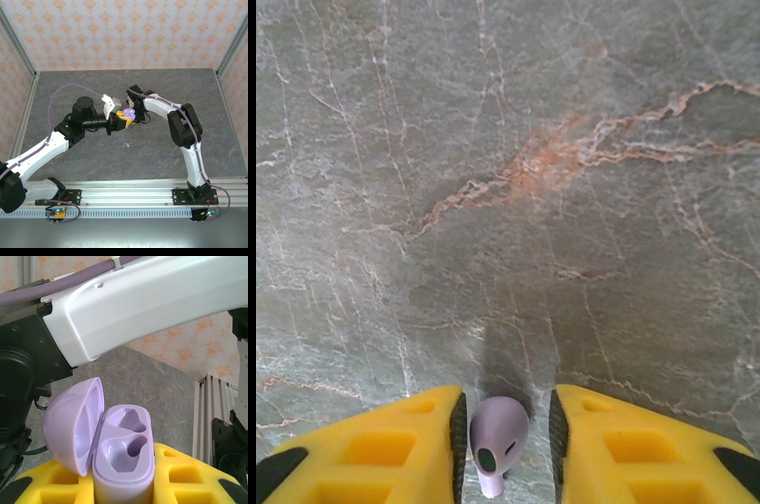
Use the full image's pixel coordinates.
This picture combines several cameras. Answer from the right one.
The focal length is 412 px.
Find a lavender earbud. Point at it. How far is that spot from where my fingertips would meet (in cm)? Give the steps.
Where the fingertips would meet: pixel (508, 402), depth ≈ 9.3 cm
Lavender earbud: pixel (498, 436), depth ≈ 8.6 cm
Ahead = object depth - fingertip depth = 8.6 - 9.3 = -0.7 cm
Right of the fingertips ≈ -0.2 cm
Down from the fingertips ≈ 0.5 cm
Straight-line distance = √(ahead² + right² + down²) = √((-0.7)² + (-0.2)² + 0.5²) = 0.9 cm
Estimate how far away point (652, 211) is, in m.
0.072
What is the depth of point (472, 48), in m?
0.075
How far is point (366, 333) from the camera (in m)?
0.109
